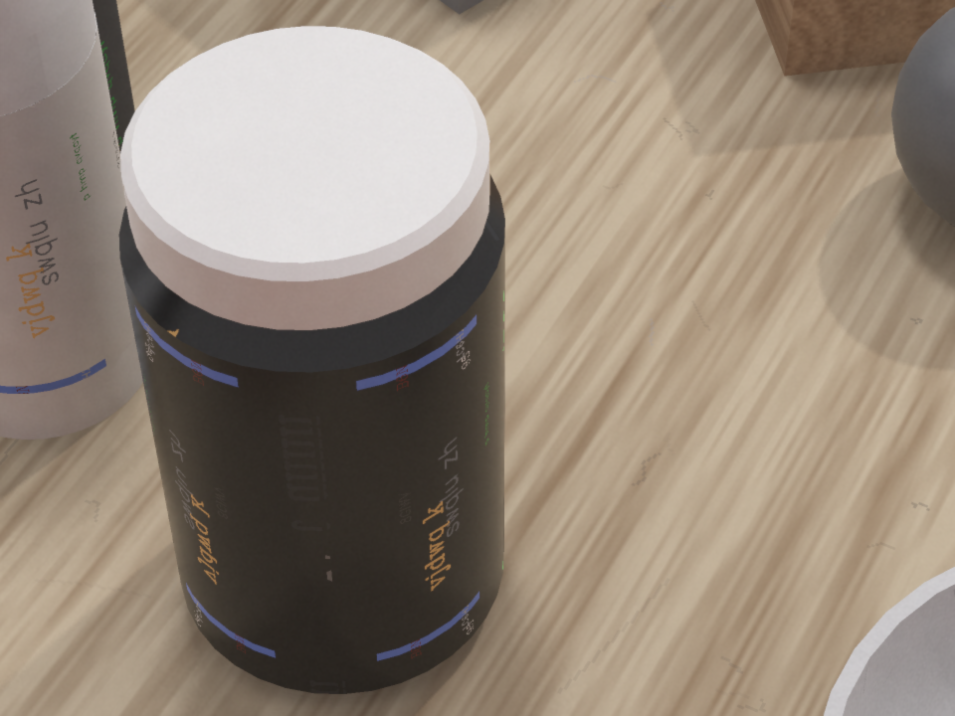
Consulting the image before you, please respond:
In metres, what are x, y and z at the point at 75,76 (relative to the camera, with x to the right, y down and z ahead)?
(-0.074, -0.052, 0.401)

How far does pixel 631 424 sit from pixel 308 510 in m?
0.11

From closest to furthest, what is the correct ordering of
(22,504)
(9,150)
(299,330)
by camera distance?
(299,330)
(9,150)
(22,504)

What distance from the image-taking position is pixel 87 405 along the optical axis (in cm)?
45.8

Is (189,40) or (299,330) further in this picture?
(189,40)

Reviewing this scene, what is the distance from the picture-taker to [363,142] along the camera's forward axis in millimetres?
347

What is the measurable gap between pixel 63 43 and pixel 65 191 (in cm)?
3.3

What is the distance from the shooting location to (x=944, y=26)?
1.552 ft

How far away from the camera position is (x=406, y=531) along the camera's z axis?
37.9 cm

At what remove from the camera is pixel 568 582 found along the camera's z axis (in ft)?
1.43

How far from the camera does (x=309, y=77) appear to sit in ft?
1.17

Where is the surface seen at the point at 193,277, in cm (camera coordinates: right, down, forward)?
(-4.4, -1.2, 33.6)

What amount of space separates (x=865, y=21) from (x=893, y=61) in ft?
0.05

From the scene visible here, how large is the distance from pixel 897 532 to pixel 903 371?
4.4cm

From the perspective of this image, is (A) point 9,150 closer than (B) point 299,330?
No

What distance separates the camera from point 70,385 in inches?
17.74

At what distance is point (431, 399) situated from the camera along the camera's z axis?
357mm

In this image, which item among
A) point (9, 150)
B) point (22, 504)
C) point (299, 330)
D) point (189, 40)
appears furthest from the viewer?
point (189, 40)

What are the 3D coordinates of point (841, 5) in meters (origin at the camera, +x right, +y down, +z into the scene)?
(0.087, -0.084, 0.520)

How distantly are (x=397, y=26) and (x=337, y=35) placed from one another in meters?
0.19

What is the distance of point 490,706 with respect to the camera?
0.42 m

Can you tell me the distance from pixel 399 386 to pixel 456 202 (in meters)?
0.03
